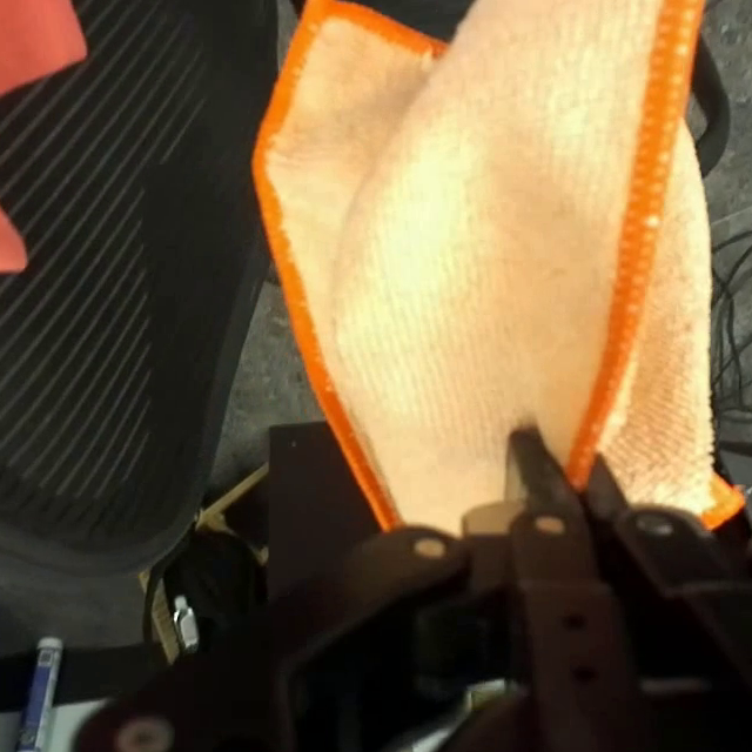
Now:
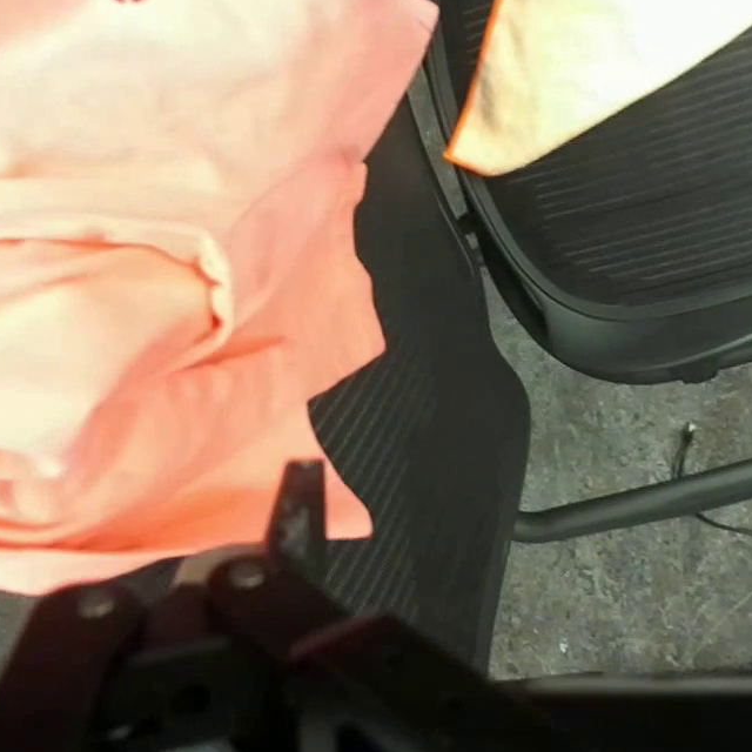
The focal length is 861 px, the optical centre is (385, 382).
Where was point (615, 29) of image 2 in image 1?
out of view
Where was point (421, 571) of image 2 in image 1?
[155, 311]
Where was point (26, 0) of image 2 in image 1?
out of view
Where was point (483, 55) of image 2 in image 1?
out of view
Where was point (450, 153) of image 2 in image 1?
out of view
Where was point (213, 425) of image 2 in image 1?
out of view
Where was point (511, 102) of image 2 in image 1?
out of view
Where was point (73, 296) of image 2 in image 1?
out of view
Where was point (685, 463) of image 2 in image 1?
hidden
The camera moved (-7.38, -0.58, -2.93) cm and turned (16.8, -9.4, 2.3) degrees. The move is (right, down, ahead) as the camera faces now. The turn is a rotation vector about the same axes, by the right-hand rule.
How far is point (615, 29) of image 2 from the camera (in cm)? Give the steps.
In image 1: out of view, so can't triangulate
Depth ~ 68.9 cm
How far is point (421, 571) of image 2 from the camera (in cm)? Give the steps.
In image 1: (155, 311)
Lens distortion: small
Corrected for the turn = (155, 311) rotated by (-16.8, 9.4, -2.3) degrees = (302, 572)
Parallax in x = 302 - 421 = -119 px
Pixels from centre = 302 - 385 = -83 px
Depth = (focal length * move right - pixels from centre * move ahead) / parallax = (861 * (-7.38) - (-83) * (-2.93)) / (-119) = (-6354.18 - 243.19) / (-119) = -6597.37 / (-119) = 55.4 cm
